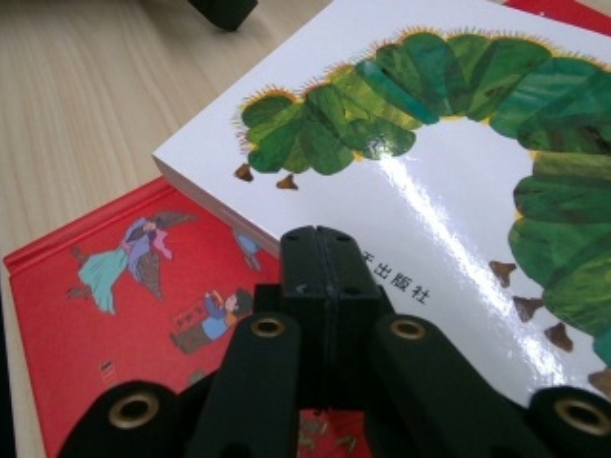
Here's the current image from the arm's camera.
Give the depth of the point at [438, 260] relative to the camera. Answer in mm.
Around 112 mm.
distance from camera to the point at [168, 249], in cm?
Roughly 13.1 cm.
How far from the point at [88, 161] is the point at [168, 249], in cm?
Estimated: 6.9 cm.
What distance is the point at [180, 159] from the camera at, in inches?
Roughly 5.2 in.
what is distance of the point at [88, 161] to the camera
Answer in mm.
The depth is 167 mm.
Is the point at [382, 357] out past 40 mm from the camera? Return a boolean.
True
